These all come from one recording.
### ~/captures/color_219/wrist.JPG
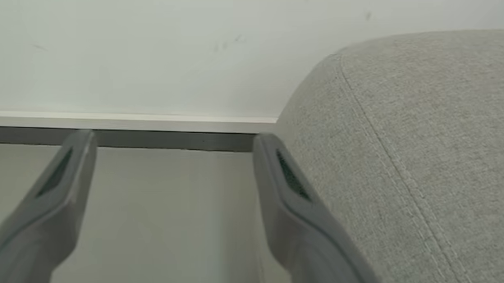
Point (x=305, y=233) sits 3.3 inches from the camera.
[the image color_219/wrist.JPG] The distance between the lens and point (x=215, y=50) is 23.3 inches.
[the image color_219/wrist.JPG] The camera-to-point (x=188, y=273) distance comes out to 20.9 inches.
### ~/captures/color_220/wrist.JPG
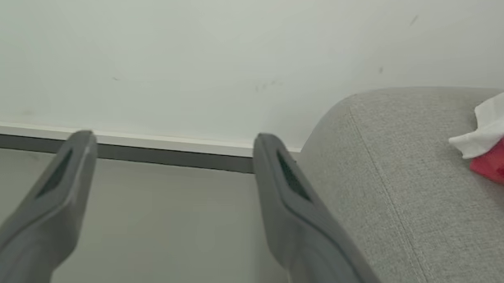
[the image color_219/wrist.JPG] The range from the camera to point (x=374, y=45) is 13.3 inches.
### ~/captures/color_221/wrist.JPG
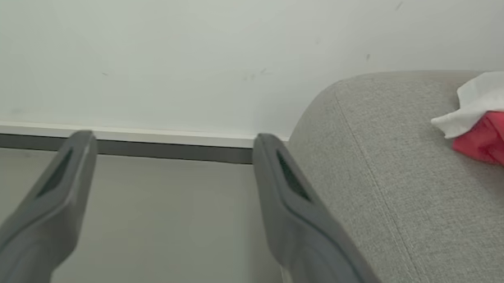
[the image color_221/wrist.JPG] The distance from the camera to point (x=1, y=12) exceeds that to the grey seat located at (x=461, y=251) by 14.6 inches.
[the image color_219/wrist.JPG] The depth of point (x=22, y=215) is 3.0 inches.
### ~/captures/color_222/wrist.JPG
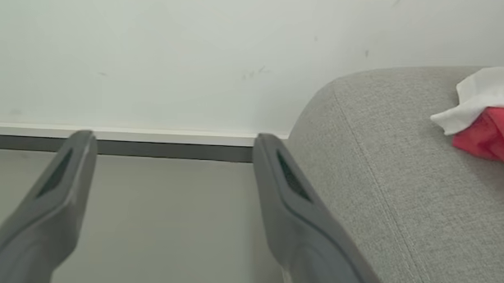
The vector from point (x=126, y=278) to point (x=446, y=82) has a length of 20.1 inches.
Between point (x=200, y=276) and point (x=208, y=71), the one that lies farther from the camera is point (x=208, y=71).
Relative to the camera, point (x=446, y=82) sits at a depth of 17.9 inches.
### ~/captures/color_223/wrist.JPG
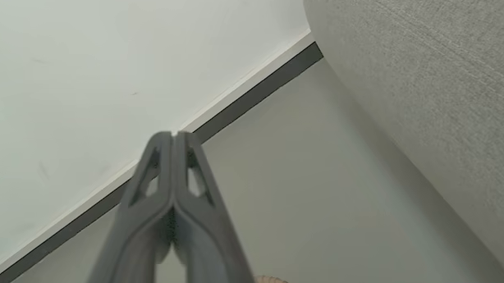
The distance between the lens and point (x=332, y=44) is 16.7 inches.
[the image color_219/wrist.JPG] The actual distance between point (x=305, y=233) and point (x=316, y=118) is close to 9.1 inches.
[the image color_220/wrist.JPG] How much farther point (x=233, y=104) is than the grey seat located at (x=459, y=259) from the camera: 19.1 inches.
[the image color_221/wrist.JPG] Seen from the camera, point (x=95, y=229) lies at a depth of 27.1 inches.
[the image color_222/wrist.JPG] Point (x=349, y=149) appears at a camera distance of 15.9 inches.
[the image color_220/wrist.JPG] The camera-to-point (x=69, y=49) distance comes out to 28.1 inches.
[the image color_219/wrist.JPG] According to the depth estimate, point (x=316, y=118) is 12.2 inches from the camera.
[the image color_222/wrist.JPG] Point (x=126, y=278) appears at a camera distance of 24.4 inches.
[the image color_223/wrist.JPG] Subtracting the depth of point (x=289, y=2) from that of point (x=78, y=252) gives 6.9 inches.
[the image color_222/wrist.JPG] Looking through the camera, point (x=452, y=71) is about 19.0 inches away.
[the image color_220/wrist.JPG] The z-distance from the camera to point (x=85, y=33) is 27.4 inches.
